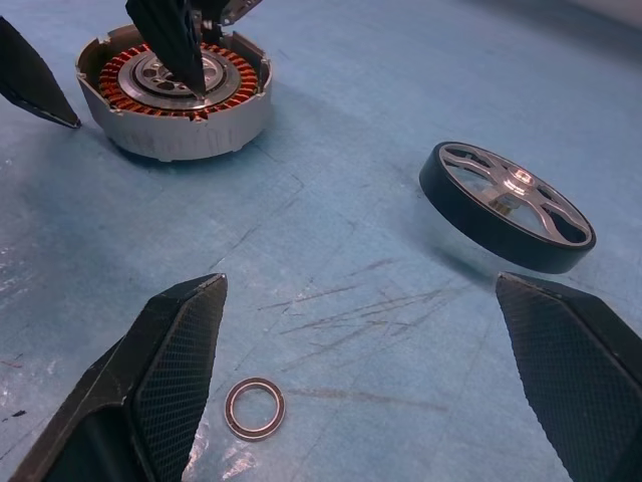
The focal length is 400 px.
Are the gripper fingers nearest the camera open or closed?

The nearest gripper fingers are open, with a wide gap between them.

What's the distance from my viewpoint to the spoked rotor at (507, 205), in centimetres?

18.6

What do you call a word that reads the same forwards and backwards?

A palindrome

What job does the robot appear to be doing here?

It seems to be putting together or taking apart a motor.

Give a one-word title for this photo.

Assembly

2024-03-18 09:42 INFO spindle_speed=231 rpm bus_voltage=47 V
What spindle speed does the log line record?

The log line records a spindle speed of 231 rpm.

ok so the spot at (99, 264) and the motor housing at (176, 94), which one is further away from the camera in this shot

motor housing at (176, 94)

